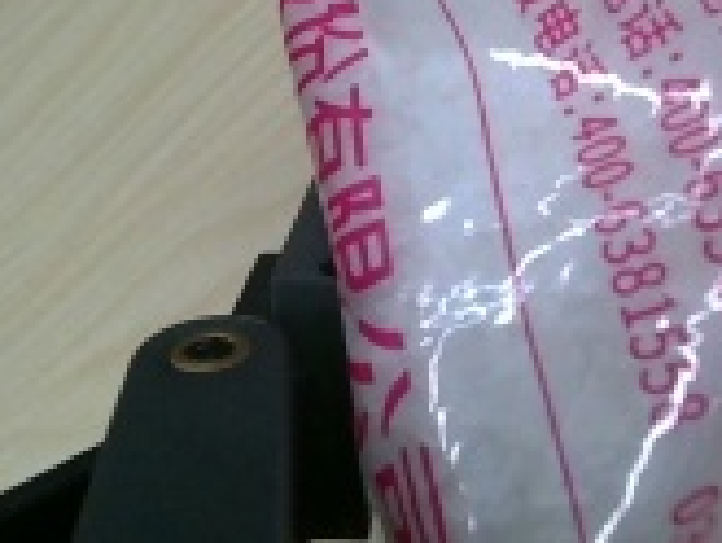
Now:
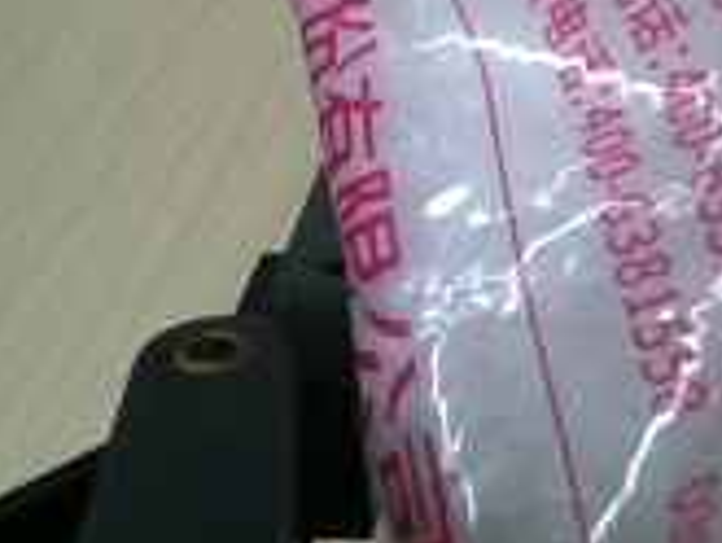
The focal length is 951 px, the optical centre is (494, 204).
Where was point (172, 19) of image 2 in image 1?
out of view
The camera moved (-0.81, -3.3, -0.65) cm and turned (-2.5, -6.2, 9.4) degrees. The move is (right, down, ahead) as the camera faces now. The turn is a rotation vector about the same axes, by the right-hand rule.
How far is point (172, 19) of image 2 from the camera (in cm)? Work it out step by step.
Match in image 1: out of view, so can't triangulate
Depth: about 33.3 cm
